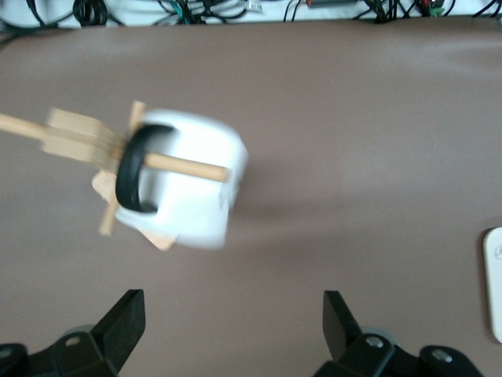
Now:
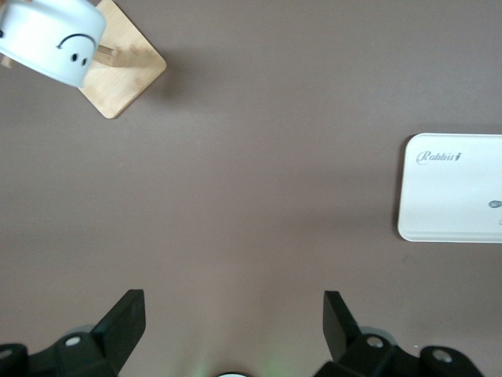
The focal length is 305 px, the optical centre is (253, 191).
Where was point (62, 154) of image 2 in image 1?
[100, 297]
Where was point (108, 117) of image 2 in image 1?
[163, 246]
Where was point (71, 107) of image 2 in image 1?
[114, 237]
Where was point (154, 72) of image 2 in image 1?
hidden
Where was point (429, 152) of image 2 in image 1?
out of view
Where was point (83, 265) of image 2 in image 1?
out of view
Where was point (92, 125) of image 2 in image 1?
[140, 256]
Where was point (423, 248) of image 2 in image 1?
out of view
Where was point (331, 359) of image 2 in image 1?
on the gripper
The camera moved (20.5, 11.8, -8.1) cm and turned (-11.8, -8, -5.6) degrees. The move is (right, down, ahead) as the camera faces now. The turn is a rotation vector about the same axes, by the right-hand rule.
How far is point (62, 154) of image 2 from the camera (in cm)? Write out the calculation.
Same point in image 1: (100, 297)
Lens distortion: small
Corrected for the turn = (100, 297) rotated by (11.8, 8, 5.6) degrees = (150, 215)
Parallax in x = 150 − 62 = 88 px
Pixels from centre = 150 − 253 = -103 px
Depth = (focal length × move right − pixels from centre × move ahead) / parallax = (305 × 20.5 − (-103) × (-8.1)) / 88 = (6252.5 − 834.3) / 88 = 5418.2 / 88 = 61.6 cm
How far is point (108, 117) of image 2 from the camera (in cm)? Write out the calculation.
Same point in image 1: (163, 246)
Lens distortion: small
Corrected for the turn = (163, 246) rotated by (11.8, 8, 5.6) degrees = (207, 175)
Parallax in x = 207 − 108 = 99 px
Pixels from centre = 207 − 253 = -46 px
Depth = (focal length × move right − pixels from centre × move ahead) / parallax = (305 × 20.5 − (-46) × (-8.1)) / 99 = (6252.5 − 372.6) / 99 = 5879.9 / 99 = 59.4 cm
